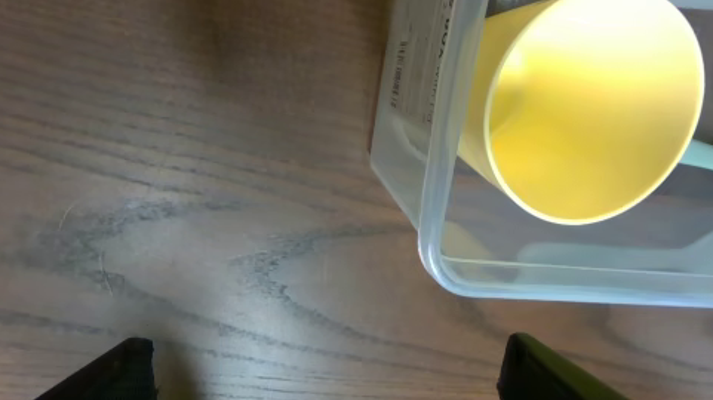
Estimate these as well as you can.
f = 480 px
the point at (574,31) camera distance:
18.9 cm
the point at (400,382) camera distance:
28.9 cm
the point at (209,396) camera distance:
25.8 cm
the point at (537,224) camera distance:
27.6 cm
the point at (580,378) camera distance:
7.6 cm
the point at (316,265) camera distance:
24.9 cm
